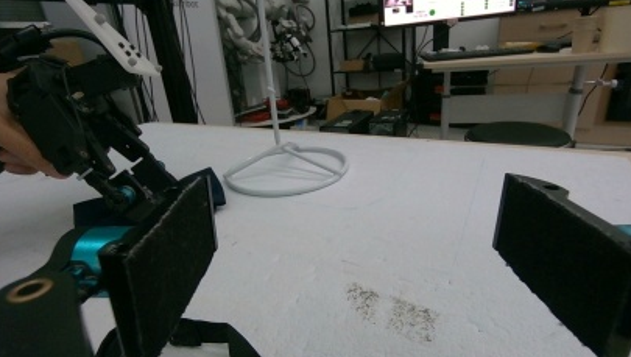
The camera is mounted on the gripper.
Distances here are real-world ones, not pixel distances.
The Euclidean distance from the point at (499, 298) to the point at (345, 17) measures 3188 mm.
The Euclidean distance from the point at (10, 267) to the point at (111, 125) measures 129 mm.
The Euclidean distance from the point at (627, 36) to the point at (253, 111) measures 2445 mm.
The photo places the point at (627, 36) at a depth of 1123 mm.
